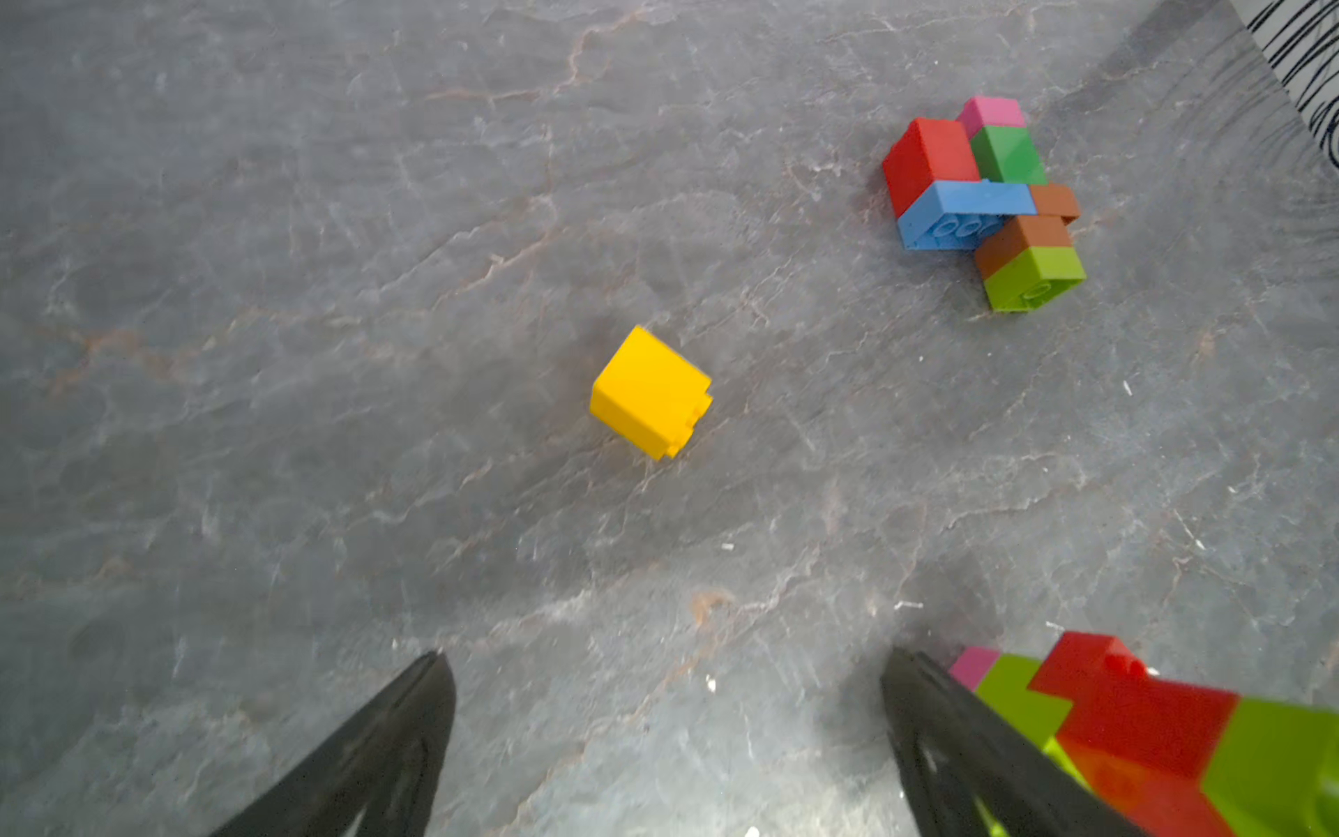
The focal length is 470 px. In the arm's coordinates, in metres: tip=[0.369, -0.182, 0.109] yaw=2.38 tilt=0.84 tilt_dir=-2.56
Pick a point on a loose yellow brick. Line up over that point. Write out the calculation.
Loose yellow brick: pixel (649, 391)
Going straight down, the gripper lands at: (605, 642)
Gap right in the picture ~ 0.011 m
Gap up in the picture ~ 0.089 m
Picture right, in the arm's axes = (cos(yaw), sin(yaw)) = (cos(2.38), sin(2.38)) = (-0.724, 0.690)
Picture up, in the arm's axes = (-sin(yaw), cos(yaw)) = (-0.690, -0.724)
Move = gap right * picture right + gap up * picture up = 0.011 * (-0.724, 0.690) + 0.089 * (-0.690, -0.724) = (-0.069, -0.057) m
Goal = tip + move = (0.369, -0.182) + (-0.069, -0.057) = (0.300, -0.239) m
Distance to move = sqrt((-0.069)**2 + (-0.057)**2) = 0.089 m
Lined up before moving (within 0.02 m)? 0.089 >= 0.02, so no
